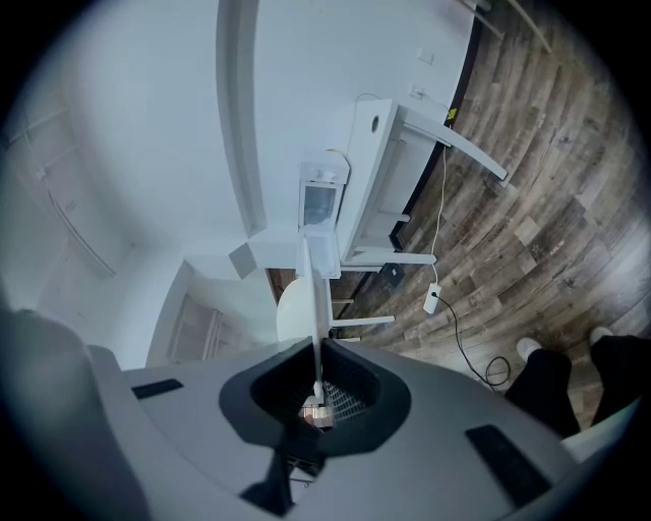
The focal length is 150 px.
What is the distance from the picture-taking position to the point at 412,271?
1.303m

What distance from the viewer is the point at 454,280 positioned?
871 millimetres

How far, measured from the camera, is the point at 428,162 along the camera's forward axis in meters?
0.963

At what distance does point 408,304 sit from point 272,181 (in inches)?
62.34

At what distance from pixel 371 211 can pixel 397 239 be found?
1.019m

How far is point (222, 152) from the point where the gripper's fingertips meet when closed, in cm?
111.0

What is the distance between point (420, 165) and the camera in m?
0.980

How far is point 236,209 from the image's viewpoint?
40.56 inches

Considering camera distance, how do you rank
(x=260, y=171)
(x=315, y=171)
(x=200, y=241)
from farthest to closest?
(x=200, y=241) → (x=260, y=171) → (x=315, y=171)

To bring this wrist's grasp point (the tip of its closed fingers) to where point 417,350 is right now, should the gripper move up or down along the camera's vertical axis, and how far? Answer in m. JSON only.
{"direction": "down", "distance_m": 0.740}

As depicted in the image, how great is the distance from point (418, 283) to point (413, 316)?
313 mm

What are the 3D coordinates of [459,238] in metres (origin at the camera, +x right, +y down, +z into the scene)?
(0.895, -0.146, 0.839)

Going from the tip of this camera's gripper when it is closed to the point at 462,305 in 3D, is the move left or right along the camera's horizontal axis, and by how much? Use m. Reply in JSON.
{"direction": "right", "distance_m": 0.896}

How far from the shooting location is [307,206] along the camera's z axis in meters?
0.921

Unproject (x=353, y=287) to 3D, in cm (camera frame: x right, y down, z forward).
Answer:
(43.4, 43.4, 240.5)

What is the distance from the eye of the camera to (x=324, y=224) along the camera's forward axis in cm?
104.1

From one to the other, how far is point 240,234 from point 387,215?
1336 millimetres

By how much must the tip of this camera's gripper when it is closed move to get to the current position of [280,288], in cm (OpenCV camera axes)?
(-70.9, 38.6, 220.9)

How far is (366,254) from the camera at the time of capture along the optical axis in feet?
3.084

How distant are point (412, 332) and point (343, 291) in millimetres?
1385

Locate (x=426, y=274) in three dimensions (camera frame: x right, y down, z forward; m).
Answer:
(0.826, 0.115, 1.131)

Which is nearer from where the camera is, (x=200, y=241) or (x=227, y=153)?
(x=227, y=153)

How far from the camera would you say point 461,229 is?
822 mm

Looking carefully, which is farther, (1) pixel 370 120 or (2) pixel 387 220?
(2) pixel 387 220

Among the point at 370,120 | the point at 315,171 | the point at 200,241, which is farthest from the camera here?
the point at 200,241

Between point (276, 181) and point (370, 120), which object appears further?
point (276, 181)

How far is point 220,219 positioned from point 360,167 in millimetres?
1119
